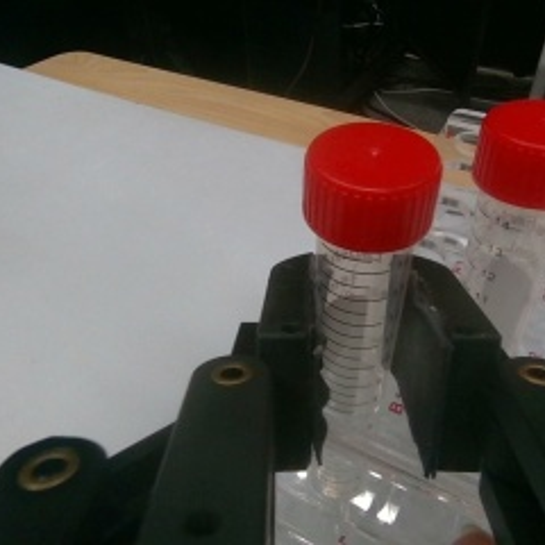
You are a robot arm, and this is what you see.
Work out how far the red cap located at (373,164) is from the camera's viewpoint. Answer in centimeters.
Approximately 6.0 cm.

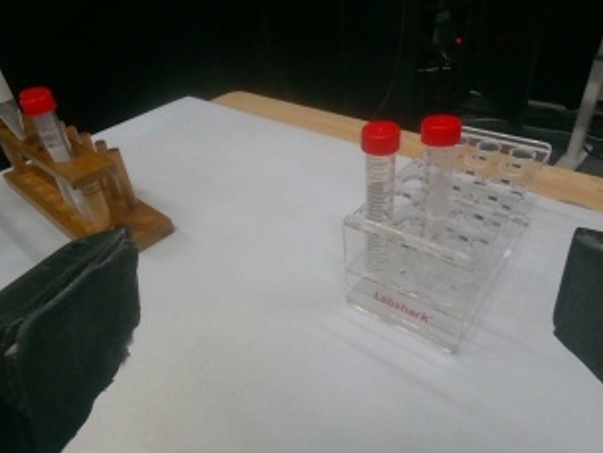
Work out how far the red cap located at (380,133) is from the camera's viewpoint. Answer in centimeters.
Approximately 22.5 cm.

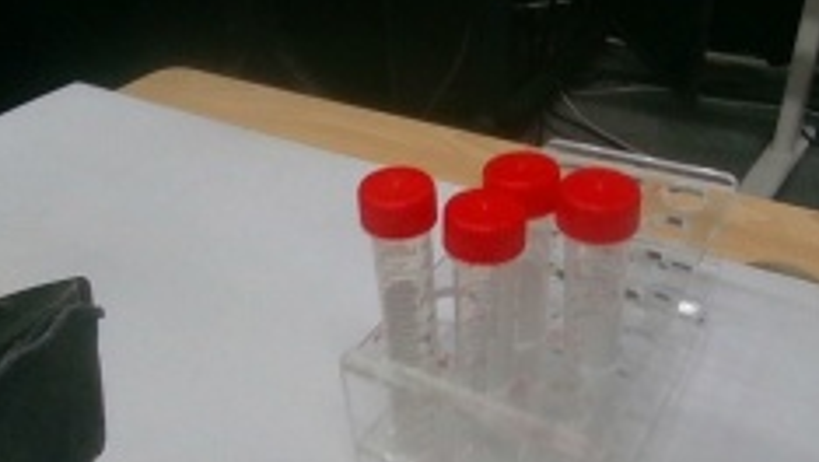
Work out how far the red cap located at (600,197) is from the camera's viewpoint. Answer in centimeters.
Approximately 18.9 cm.

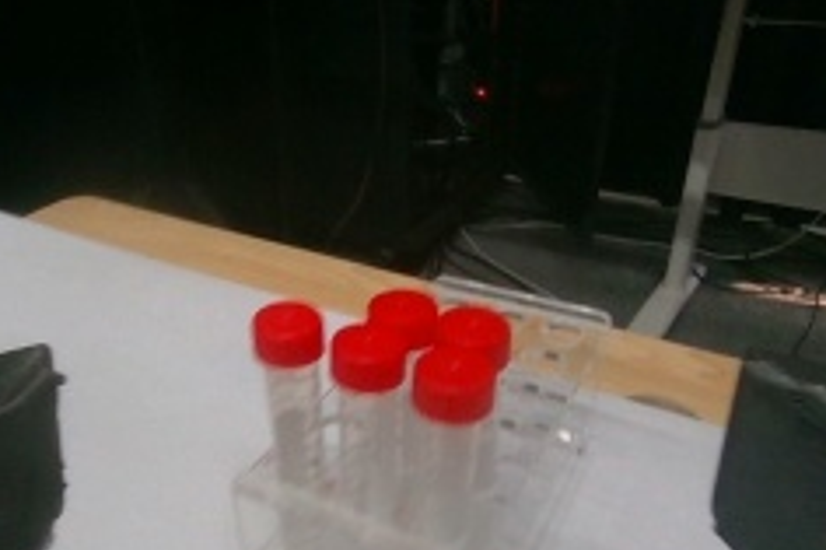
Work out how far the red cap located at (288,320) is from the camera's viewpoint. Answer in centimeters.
Approximately 21.4 cm.

